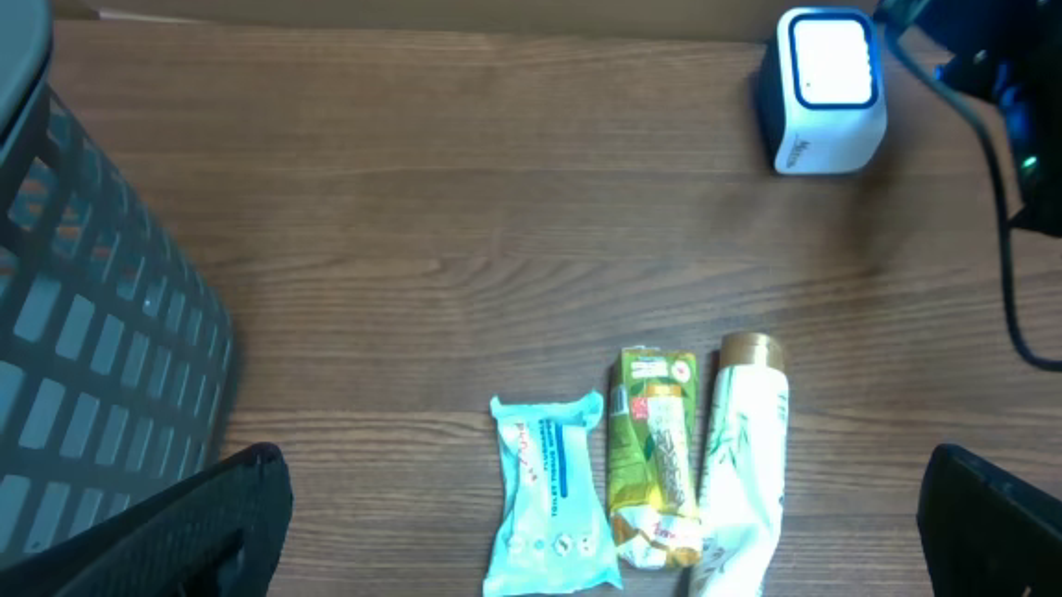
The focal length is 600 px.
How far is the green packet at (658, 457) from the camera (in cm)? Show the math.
Actual size ≈ 5.2 cm
Edge pixels: (610, 459), (689, 457)
Size in the image = √((689 - 610)² + (459 - 457)²) = 79 px
Distance from the camera = focal length × actual size / size in the image = 600 × 5.2 / 79 = 39.5 cm
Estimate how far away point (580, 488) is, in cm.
38.0
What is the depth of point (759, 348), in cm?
41.6
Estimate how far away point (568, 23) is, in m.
0.594
